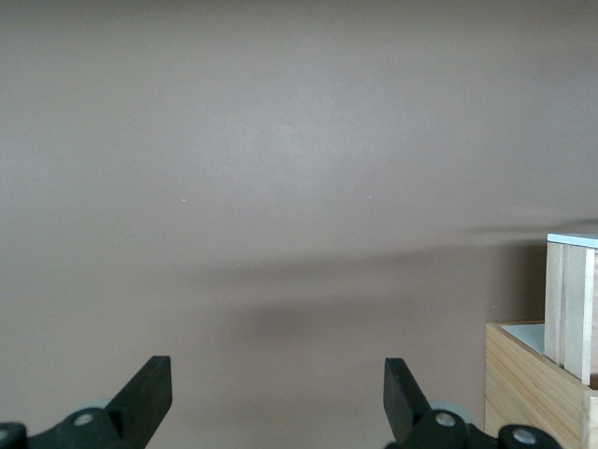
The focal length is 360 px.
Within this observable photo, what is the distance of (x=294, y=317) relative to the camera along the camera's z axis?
1.821 ft

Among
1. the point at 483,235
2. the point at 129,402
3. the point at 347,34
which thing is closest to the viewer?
the point at 129,402

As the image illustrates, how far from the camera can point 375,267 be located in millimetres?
547

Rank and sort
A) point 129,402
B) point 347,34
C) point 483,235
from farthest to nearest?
1. point 483,235
2. point 347,34
3. point 129,402

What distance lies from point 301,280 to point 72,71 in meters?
0.447

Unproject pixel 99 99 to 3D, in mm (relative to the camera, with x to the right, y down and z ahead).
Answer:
(-292, -186, 518)

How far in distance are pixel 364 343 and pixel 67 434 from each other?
0.503m

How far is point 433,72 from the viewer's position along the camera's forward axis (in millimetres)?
516

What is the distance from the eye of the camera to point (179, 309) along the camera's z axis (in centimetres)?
55.3

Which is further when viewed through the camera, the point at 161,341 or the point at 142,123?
the point at 161,341

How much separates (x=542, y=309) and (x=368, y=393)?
0.301 m

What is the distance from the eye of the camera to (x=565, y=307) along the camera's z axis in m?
0.412

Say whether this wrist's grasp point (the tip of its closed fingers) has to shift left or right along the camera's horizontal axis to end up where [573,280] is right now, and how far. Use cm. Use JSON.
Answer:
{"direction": "right", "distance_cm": 31.5}

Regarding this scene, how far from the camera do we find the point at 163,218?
1.763 feet

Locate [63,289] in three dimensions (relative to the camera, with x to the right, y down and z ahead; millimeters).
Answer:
(-365, 93, 548)

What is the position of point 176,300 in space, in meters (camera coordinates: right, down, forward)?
(-0.192, 0.110, 0.551)

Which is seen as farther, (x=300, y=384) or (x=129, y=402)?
(x=300, y=384)

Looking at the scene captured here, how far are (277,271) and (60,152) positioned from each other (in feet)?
1.196

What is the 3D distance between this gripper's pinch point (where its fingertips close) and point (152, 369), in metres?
0.055

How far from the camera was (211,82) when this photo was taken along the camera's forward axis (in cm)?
51.6

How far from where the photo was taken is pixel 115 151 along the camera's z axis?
1.726 ft

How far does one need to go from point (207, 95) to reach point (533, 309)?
0.587 m

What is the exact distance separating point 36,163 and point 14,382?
1.126 feet

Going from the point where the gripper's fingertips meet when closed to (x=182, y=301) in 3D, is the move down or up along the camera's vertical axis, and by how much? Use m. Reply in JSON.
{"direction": "down", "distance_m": 0.049}

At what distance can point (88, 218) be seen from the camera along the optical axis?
1.761 feet

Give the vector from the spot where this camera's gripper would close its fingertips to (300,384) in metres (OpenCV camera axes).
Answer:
(0.008, 0.182, 0.401)

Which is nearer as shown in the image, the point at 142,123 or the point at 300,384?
the point at 142,123
